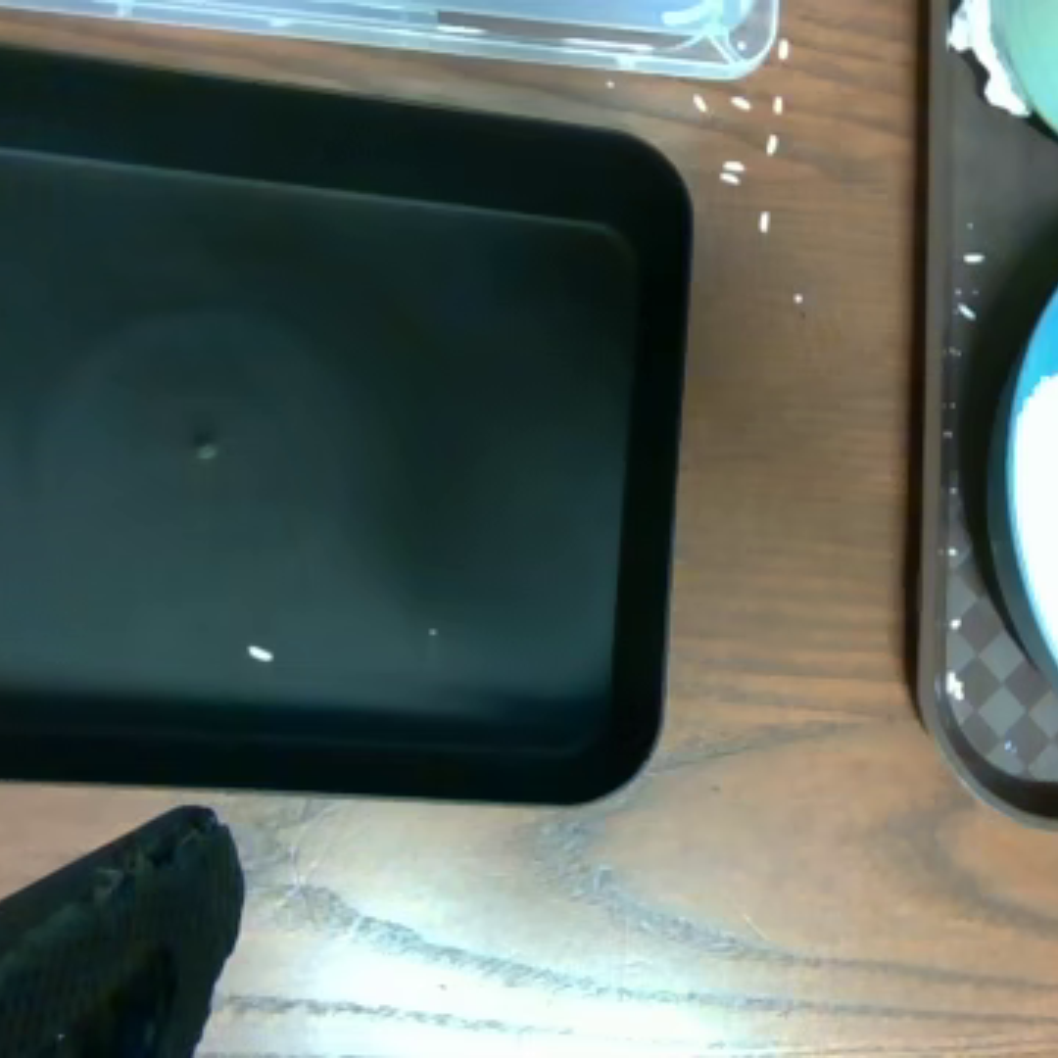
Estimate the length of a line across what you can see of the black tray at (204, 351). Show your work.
Physical size ≈ 18.9 cm
Edge pixels: (174, 783), (203, 78)
Apparent size = √((203 − 174)² + (783 − 78)²) = 706 px
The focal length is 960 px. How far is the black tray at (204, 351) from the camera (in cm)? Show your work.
Distance = focal length × physical size / apparent size = 960 × 18.9 / 706 = 25.7 cm
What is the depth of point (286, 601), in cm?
27.1
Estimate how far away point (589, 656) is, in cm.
28.4
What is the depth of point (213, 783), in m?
0.244
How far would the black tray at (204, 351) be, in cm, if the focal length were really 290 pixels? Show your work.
Distance = focal length × physical size / apparent size = 290 × 18.9 / 706 = 7.8 cm
